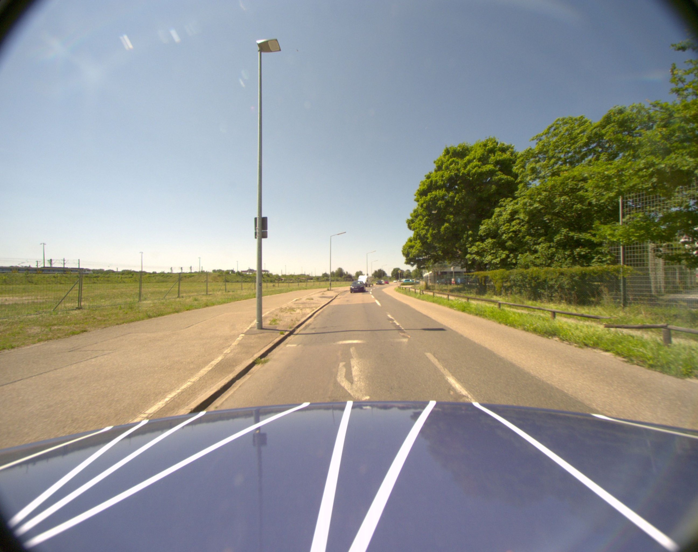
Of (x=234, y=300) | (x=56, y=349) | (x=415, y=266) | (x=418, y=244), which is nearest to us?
(x=56, y=349)

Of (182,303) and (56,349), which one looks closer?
(56,349)

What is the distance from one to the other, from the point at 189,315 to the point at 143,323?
200 centimetres

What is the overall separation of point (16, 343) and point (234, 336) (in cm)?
498

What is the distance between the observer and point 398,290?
1147 inches

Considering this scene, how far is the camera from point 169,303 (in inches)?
581

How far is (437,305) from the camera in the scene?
45.7ft

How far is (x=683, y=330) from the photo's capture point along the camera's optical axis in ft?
20.0

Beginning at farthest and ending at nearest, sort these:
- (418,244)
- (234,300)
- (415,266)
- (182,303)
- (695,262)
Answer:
(415,266), (418,244), (234,300), (182,303), (695,262)

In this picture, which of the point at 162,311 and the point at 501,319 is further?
the point at 162,311

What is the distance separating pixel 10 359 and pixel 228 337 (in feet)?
13.1

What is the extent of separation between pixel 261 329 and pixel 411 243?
2430 cm

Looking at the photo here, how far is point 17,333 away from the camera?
7.29 m

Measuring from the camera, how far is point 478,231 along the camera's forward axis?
19718 mm

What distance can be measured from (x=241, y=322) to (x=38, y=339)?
4919 millimetres

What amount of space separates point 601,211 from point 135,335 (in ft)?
80.5

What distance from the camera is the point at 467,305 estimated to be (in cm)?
1152

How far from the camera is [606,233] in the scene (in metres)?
8.94

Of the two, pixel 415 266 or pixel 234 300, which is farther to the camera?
pixel 415 266

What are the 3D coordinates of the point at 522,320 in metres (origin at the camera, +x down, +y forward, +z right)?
(1.37, 8.06, 5.65)

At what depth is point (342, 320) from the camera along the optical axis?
1007 centimetres

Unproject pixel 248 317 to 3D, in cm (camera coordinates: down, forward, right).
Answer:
(164, 1043, -435)

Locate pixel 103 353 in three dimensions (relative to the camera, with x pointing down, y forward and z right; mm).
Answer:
(1641, 5376, -5413)
